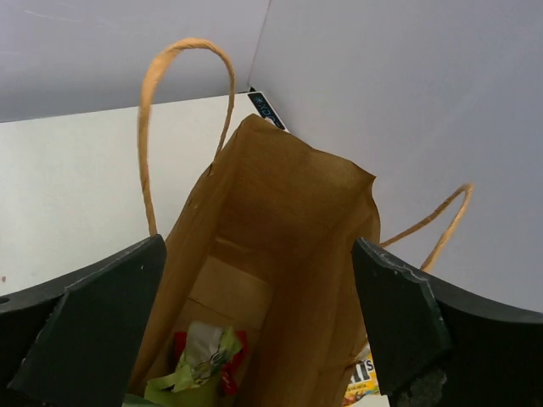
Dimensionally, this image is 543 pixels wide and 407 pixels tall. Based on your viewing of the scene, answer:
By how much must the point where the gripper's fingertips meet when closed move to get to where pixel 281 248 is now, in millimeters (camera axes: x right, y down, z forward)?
(18, 32, 249)

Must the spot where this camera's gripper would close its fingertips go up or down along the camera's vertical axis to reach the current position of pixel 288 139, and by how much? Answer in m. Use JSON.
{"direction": "up", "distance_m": 0.072}

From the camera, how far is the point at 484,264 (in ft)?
1.379

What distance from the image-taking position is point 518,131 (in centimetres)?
35.2

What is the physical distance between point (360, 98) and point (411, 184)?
153 millimetres

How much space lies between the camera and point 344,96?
0.538m

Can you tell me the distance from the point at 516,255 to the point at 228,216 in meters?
0.340

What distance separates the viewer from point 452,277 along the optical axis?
46.6 centimetres

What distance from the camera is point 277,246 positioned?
1.306 ft

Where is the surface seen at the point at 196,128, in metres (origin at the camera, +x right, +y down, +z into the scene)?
(-0.137, -0.146, 0.603)

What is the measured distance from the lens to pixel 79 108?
1.922ft

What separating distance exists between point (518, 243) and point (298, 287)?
0.261 metres

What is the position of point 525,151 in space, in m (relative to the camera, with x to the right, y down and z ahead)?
(0.271, -0.061, 0.351)

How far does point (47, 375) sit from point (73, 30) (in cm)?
56.0

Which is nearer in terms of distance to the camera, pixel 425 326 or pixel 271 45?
pixel 425 326

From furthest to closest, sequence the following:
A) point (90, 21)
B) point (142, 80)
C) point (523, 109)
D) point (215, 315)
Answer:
point (142, 80)
point (90, 21)
point (215, 315)
point (523, 109)

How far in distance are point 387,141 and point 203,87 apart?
15.67 inches

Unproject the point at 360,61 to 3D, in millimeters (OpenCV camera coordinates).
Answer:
(131, -219, 491)

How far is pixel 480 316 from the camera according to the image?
6.3cm

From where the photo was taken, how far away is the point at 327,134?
0.595 m

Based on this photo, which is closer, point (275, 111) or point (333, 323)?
point (333, 323)

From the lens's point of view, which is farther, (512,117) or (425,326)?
(512,117)

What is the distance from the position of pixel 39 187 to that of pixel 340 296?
17.31 inches

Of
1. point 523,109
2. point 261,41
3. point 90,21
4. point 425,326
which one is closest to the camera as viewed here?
point 425,326

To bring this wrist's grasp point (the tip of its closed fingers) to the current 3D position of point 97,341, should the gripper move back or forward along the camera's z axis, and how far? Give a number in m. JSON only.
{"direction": "back", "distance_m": 0.055}

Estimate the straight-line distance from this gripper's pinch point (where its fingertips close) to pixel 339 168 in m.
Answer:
0.146

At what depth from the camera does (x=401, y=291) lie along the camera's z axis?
0.097 metres
